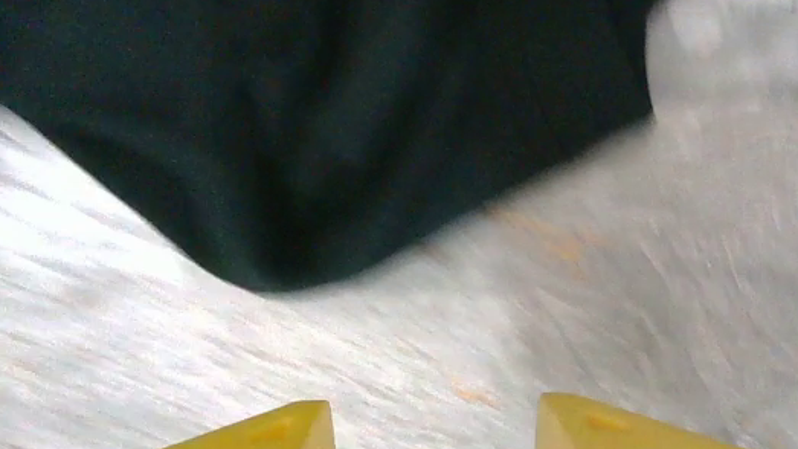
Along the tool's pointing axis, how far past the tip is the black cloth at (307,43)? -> 0.124 metres along the approach axis.
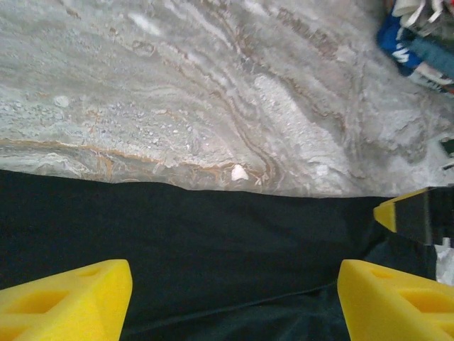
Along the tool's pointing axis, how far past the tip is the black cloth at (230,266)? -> 0.140 metres along the approach axis.
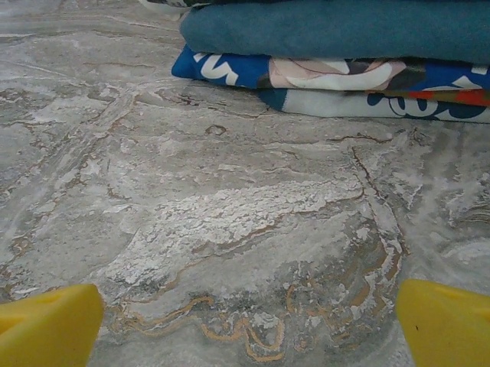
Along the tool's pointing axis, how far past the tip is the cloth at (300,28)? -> 0.119 metres along the approach axis.
